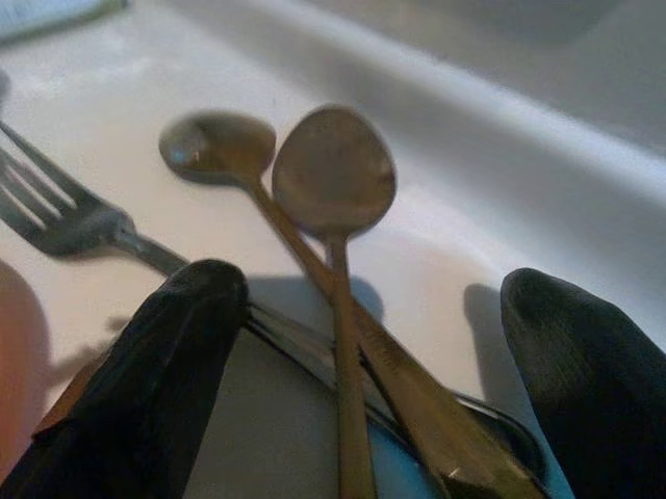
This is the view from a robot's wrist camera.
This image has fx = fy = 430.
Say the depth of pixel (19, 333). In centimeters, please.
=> 11.5
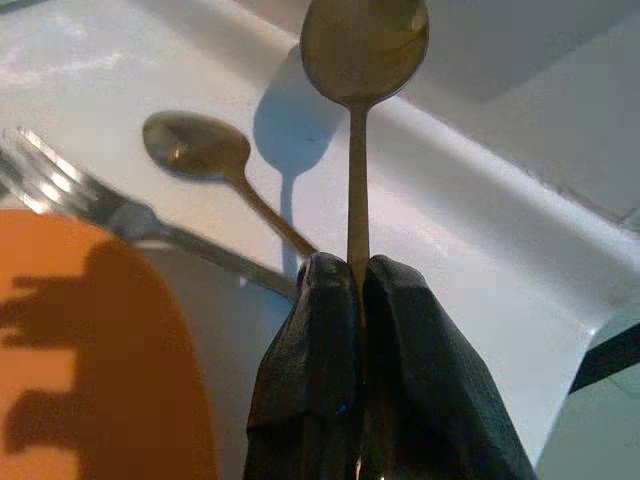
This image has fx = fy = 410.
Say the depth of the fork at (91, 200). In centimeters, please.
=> 17.5
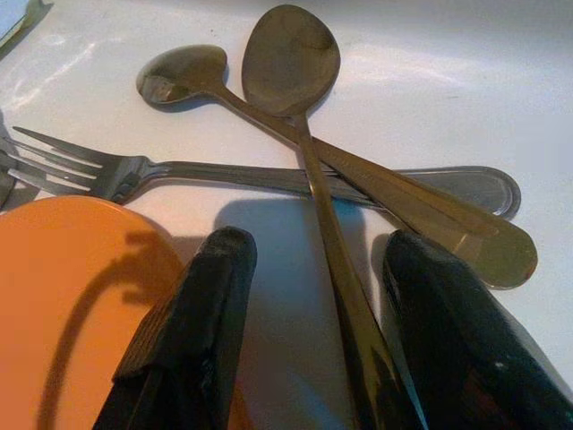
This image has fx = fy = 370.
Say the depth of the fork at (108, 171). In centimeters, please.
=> 14.8
